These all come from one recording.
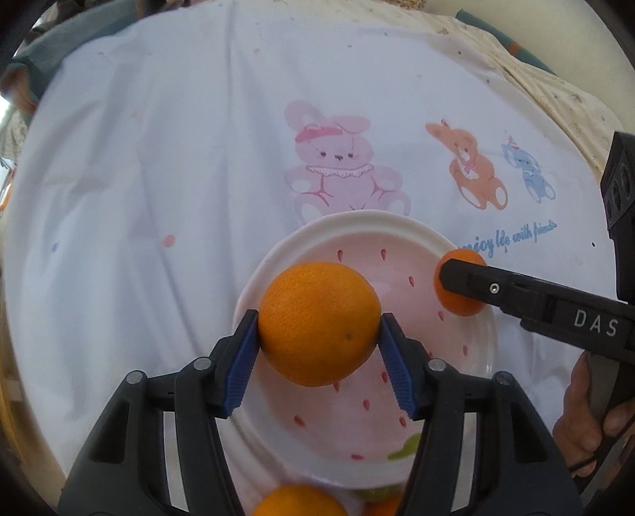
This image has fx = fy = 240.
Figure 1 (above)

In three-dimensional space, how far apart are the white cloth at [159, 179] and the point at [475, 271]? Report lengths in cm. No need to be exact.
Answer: 24
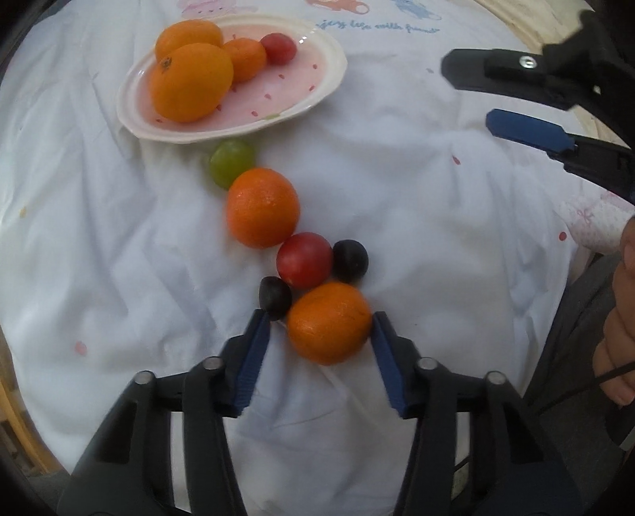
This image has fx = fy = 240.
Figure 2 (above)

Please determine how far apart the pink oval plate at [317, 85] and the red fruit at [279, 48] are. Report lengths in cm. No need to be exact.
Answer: 6
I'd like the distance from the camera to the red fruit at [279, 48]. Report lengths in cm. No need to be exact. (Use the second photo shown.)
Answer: 16
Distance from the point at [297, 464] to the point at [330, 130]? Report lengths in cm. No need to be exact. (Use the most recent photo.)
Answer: 22
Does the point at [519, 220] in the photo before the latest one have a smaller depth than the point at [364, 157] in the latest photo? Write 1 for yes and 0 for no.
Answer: 0
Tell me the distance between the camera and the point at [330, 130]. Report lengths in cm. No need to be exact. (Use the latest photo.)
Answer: 16
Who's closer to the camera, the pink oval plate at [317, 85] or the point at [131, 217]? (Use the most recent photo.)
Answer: point at [131, 217]
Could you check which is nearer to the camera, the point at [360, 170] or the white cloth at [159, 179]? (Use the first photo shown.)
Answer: white cloth at [159, 179]
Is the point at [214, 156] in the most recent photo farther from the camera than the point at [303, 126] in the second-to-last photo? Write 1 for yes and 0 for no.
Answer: 0
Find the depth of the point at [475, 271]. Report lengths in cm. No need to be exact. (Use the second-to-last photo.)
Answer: 11
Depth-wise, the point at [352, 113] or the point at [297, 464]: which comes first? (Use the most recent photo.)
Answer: point at [297, 464]
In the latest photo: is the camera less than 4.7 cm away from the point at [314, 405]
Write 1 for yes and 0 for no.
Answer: 0
